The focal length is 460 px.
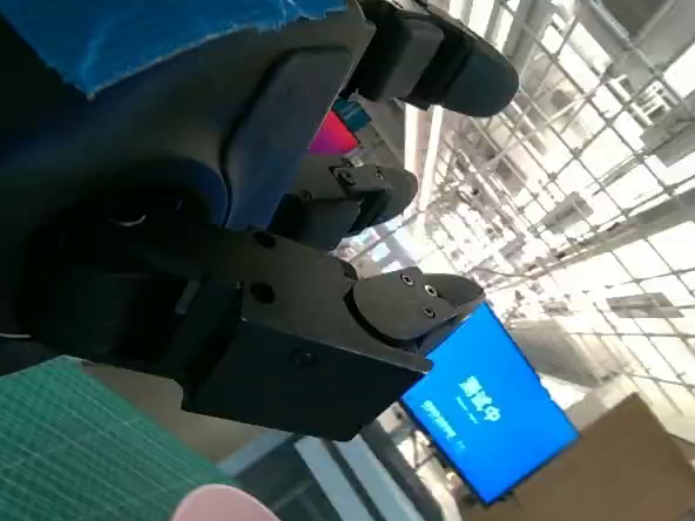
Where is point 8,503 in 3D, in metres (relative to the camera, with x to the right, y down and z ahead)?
(-0.218, 0.157, 0.296)

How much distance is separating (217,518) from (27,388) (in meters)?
0.186

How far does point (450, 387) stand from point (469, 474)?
0.242m

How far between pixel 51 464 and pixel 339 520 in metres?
0.837

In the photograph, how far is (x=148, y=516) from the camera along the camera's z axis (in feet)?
1.303

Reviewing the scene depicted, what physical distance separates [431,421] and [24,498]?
3.216 ft

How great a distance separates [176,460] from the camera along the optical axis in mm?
486

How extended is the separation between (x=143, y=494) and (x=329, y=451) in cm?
73.1

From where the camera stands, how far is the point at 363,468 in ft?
3.480

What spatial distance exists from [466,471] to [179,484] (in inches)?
35.96

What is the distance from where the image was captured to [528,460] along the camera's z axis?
1199 mm

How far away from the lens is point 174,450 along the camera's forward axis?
1.620 feet

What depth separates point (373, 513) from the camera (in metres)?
1.030

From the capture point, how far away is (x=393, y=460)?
1151 mm

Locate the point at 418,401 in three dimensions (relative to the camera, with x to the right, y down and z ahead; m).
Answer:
(0.178, 0.355, 1.147)

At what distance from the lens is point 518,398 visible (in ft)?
3.864

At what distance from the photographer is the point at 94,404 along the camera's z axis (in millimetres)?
427

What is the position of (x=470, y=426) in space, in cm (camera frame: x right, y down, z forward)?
(31.4, 42.6, 116.7)
